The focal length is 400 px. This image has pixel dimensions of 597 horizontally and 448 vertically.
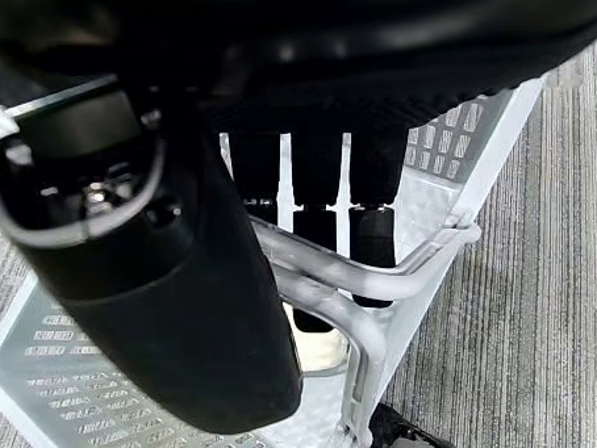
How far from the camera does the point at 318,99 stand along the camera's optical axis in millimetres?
65

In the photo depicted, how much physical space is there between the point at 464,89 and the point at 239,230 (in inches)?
1.66

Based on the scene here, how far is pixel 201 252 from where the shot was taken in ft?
0.196

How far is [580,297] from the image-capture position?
0.572 m

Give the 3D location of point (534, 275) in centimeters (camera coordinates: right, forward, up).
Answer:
(34.9, 59.6, -7.7)

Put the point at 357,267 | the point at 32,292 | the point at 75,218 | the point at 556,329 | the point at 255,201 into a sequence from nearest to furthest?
1. the point at 75,218
2. the point at 357,267
3. the point at 255,201
4. the point at 32,292
5. the point at 556,329

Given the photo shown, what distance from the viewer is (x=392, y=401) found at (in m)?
0.558

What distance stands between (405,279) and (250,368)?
0.218 ft

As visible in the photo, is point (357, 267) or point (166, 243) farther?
point (357, 267)

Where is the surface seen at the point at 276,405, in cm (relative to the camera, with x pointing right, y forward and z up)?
(-0.5, 8.8, -4.2)

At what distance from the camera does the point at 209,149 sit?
63mm

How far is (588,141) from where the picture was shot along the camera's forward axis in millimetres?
669

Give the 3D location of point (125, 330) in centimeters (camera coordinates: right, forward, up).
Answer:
(-2.8, 6.2, -1.7)

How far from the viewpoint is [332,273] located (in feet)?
0.358

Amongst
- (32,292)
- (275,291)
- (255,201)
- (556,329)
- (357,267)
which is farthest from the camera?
(556,329)

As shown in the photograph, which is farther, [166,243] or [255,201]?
[255,201]

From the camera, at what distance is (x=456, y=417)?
535 millimetres

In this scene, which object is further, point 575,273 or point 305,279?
point 575,273

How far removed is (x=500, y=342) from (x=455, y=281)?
105 millimetres

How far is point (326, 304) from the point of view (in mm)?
114

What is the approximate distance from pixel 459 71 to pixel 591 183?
721 mm

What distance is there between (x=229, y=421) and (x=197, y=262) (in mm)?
46

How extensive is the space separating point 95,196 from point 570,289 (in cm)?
67.6
